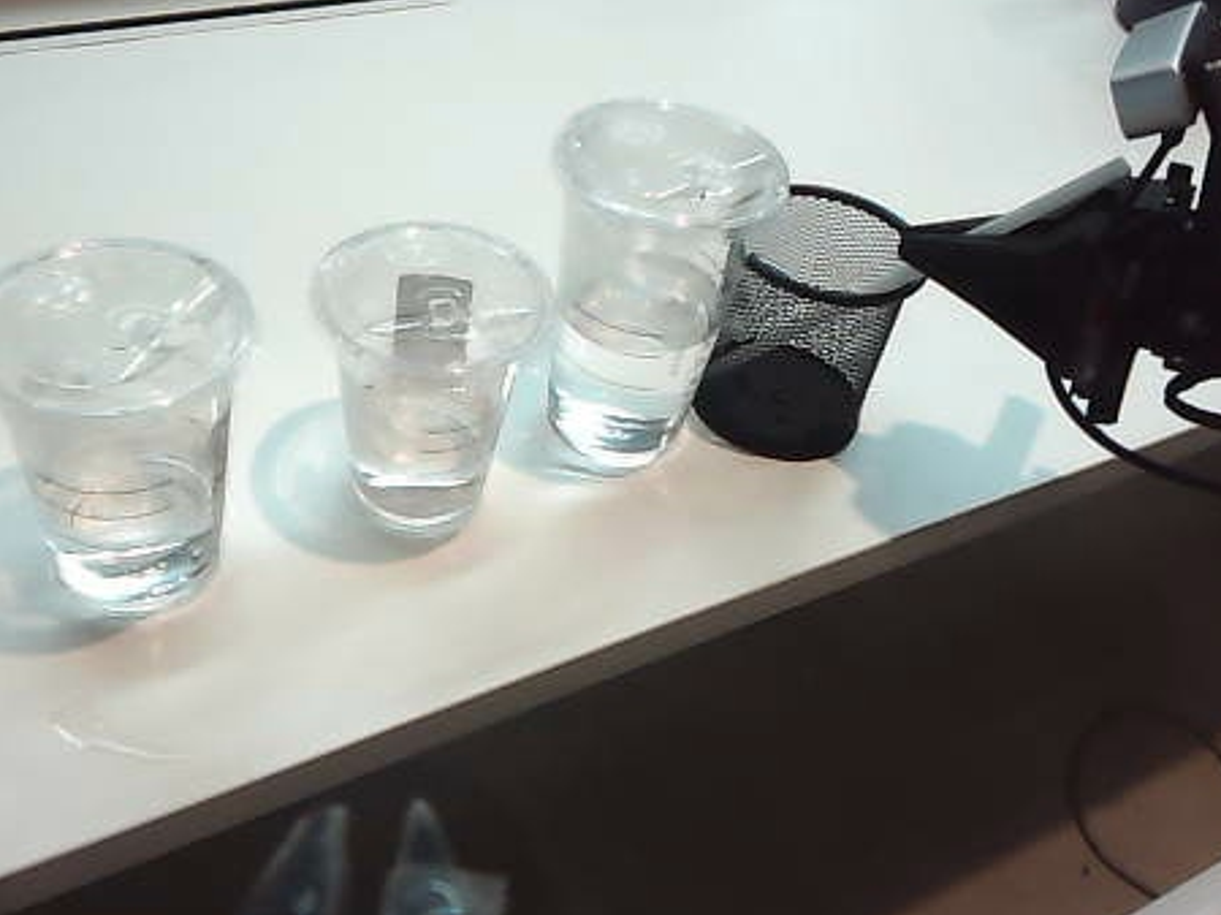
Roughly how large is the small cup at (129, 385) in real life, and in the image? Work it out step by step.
Physical size ~ 14.1 cm
Opposite edges: (69, 245), (211, 574)
Apparent size = sqrt((211 - 69)**2 + (574 - 245)**2) = 358 px
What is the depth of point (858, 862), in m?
1.227
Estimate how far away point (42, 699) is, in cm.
45.1
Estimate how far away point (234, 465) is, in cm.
54.7
